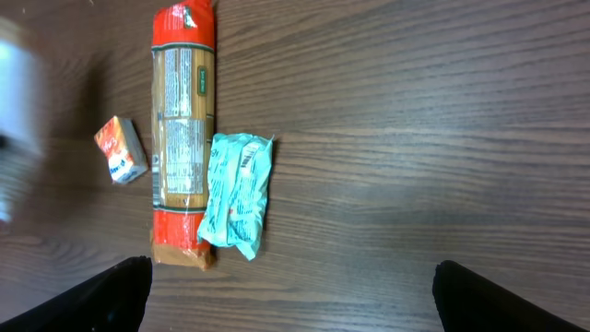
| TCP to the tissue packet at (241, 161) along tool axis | 0.210 m |
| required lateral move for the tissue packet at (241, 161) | Left |
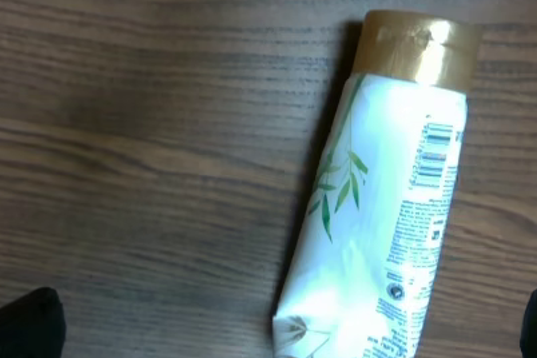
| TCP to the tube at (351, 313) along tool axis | 0.072 m |
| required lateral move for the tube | Right |
